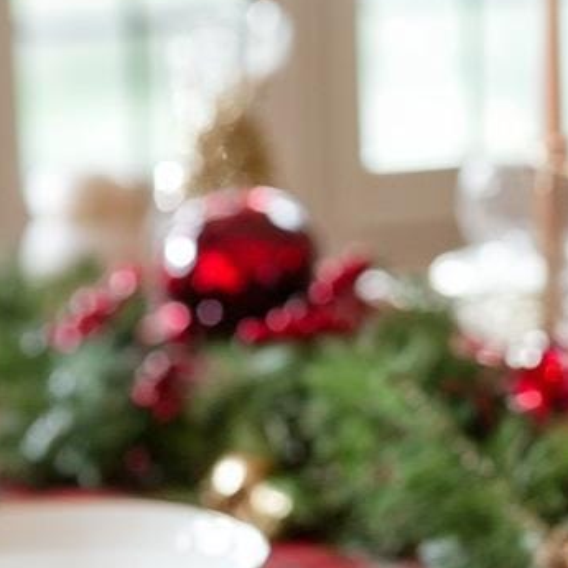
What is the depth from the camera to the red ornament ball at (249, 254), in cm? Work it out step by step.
Edges: (161, 263), (318, 263)
Physical span across the view ≈ 10.6 cm
Apparent span = 318 − 161 = 157 px
Focal length ≈ 2620 px
Distance from the camera = focal length × physical span ÷ apparent span = 2620 × 10.6 ÷ 157 = 176.9 cm
